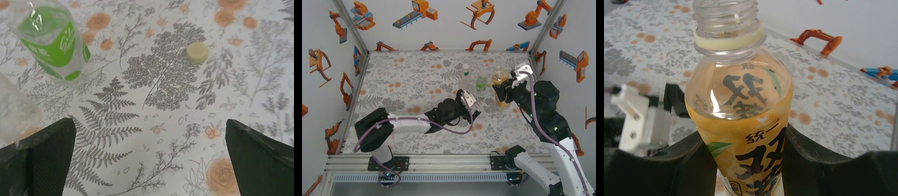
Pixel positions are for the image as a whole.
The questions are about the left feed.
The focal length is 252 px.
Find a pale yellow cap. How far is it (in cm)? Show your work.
Position in the image: (198, 52)
Edges: (186, 52), (208, 52)
Apparent size = 208 − 186 = 22 px
Physical size ≈ 3.0 cm
Distance = focal length × physical size ÷ apparent size = 252 × 3.0 ÷ 22 = 34.4 cm
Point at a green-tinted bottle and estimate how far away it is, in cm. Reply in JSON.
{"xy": [50, 33], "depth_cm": 26.8}
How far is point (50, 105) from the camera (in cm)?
34.5
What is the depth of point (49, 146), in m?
0.109
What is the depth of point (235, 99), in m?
0.318
